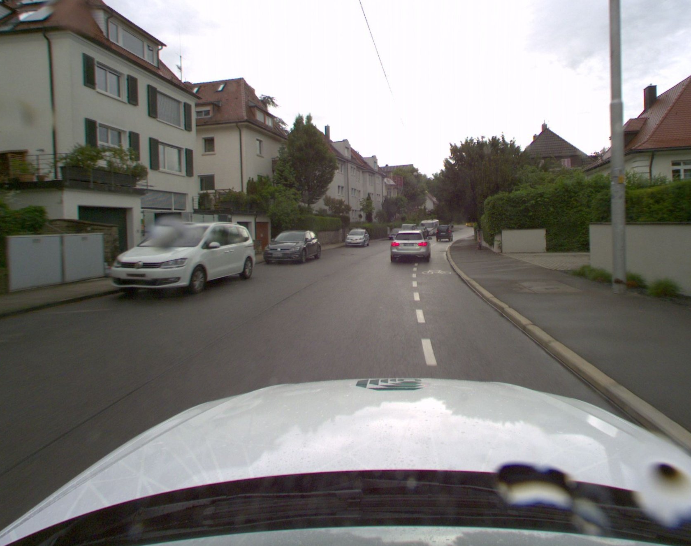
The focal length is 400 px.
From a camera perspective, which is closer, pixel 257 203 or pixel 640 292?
pixel 640 292

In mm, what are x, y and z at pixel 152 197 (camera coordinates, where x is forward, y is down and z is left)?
(23303, -4303, 10685)

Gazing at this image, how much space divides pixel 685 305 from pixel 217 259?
9.92 meters

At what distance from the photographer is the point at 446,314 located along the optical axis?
6.89 m

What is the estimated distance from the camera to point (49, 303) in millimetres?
8278

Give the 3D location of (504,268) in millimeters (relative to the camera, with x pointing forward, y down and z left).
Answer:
(12769, -147, -5310)

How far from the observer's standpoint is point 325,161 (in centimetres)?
3357

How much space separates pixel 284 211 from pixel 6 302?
2216 centimetres

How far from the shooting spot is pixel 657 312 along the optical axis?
5.65m

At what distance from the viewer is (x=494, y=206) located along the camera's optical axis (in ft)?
70.1

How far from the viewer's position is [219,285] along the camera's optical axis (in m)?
10.6

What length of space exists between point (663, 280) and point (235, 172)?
30.3m

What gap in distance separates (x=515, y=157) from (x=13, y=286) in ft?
93.9

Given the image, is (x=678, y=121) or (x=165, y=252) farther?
(x=678, y=121)

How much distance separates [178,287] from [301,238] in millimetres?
10157

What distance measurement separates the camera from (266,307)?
7.67 metres

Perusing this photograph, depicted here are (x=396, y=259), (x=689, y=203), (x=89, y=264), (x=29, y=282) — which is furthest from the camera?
(x=396, y=259)

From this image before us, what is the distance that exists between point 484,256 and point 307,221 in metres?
17.0

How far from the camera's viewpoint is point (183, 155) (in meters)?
25.4

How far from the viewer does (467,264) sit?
15.5 meters

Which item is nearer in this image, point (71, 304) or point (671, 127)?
point (71, 304)

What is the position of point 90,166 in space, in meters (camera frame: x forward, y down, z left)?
(15.26, -3.90, 9.24)

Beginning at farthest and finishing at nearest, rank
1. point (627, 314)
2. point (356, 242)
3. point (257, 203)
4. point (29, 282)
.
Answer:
point (356, 242) → point (257, 203) → point (29, 282) → point (627, 314)
